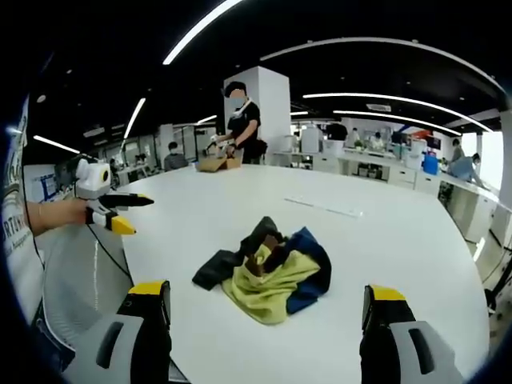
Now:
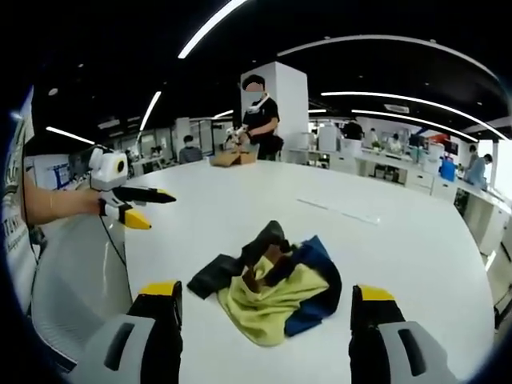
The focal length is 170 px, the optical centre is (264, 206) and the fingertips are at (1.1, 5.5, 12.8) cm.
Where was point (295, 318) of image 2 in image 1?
[294, 297]
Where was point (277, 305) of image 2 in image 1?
[277, 287]
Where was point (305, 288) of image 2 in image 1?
[300, 270]
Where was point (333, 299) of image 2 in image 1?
[325, 279]
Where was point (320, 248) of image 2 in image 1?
[310, 236]
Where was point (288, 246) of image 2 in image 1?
[281, 237]
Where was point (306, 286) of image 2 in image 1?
[301, 269]
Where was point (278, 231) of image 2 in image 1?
[272, 225]
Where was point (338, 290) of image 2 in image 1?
[329, 271]
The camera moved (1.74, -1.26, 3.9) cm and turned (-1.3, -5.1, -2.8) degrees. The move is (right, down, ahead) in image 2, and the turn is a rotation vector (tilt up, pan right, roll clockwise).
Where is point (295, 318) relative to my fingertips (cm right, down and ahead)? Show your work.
Match in image 1: (294, 297)
Lens distortion: too large to triangulate
Depth by eye ≈ 18.6 cm
Right of the camera ≈ 4.1 cm
Down from the camera ≈ 14.8 cm
From the fingertips = (right, down, depth) - fingertips = (4.1, 14.8, 18.6) - (1.1, 5.5, 12.8) = (3.0, 9.3, 5.8) cm
Is that point where the fingertips would close? no
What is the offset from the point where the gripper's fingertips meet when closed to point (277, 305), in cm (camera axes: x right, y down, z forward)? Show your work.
Match in image 1: (277, 287)
Lens distortion: too large to triangulate
Depth by eye ≈ 20.1 cm
Right of the camera ≈ 1.7 cm
Down from the camera ≈ 13.3 cm
From the fingertips = (right, down, depth) - fingertips = (1.7, 13.3, 20.1) - (1.1, 5.5, 12.8) = (0.6, 7.8, 7.3) cm
Is that point where the fingertips would close? no
